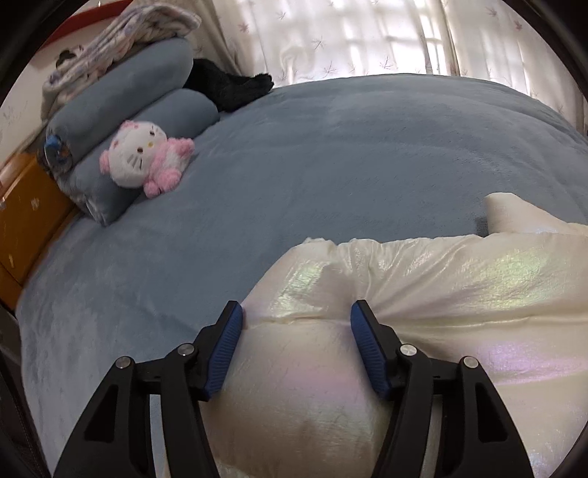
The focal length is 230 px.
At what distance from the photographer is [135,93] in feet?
1.388

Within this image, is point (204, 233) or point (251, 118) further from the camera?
point (251, 118)

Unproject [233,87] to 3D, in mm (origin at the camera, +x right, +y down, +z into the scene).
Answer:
(-252, -676, 740)

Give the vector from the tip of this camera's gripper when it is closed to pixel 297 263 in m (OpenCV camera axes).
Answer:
(0.002, -0.026, 0.011)

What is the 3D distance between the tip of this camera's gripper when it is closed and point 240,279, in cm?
9.7

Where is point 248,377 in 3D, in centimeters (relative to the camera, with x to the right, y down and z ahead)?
(-2.0, 5.7, 8.7)

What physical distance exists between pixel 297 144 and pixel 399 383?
15.03 inches

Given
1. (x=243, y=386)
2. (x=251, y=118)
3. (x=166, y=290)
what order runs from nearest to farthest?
(x=243, y=386) → (x=166, y=290) → (x=251, y=118)

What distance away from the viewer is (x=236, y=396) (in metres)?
0.081

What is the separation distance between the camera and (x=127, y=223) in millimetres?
409

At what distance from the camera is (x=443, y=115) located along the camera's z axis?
31.8cm

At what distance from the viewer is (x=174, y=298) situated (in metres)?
0.222

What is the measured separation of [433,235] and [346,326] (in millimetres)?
129

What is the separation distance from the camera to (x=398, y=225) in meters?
0.194

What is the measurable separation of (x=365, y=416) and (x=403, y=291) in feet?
0.246

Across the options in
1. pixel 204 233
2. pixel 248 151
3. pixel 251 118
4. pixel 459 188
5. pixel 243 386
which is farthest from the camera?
pixel 251 118

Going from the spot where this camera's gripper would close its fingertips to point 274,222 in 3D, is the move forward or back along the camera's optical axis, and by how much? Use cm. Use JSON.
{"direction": "forward", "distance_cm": 12.0}

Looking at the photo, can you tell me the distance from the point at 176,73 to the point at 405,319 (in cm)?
94.2

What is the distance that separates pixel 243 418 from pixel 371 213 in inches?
8.01

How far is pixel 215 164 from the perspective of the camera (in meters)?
0.419

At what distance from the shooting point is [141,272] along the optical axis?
272mm

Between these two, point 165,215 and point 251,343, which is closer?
point 251,343

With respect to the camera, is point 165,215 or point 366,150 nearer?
point 366,150

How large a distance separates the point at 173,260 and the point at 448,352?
300 millimetres

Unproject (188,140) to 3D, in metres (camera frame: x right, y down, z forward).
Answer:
(-0.261, -0.270, 0.470)

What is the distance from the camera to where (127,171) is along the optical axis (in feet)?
1.219

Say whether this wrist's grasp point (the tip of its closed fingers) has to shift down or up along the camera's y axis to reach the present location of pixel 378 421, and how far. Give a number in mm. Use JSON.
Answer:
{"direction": "down", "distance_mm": 31}
